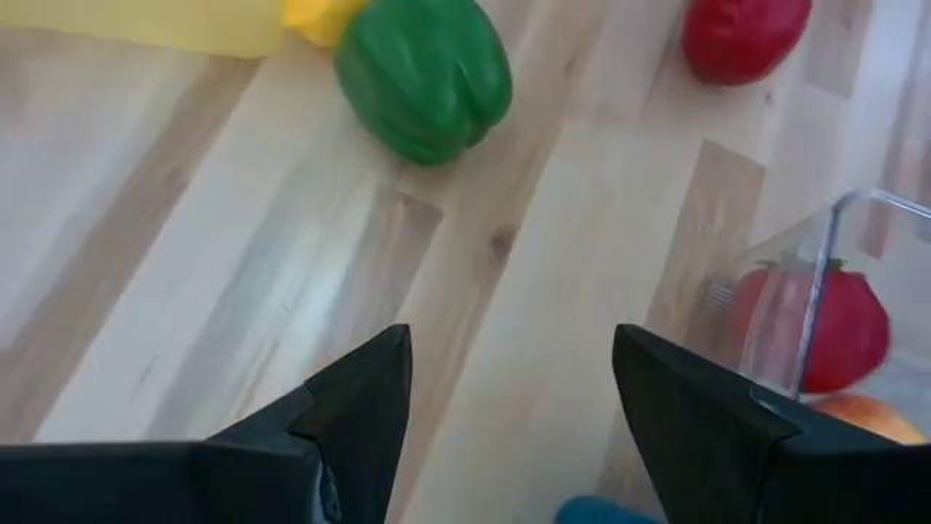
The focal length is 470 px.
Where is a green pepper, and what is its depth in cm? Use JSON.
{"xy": [422, 58], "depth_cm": 20.9}
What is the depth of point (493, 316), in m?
0.26
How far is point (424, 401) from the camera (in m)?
0.25
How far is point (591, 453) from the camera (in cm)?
25.3
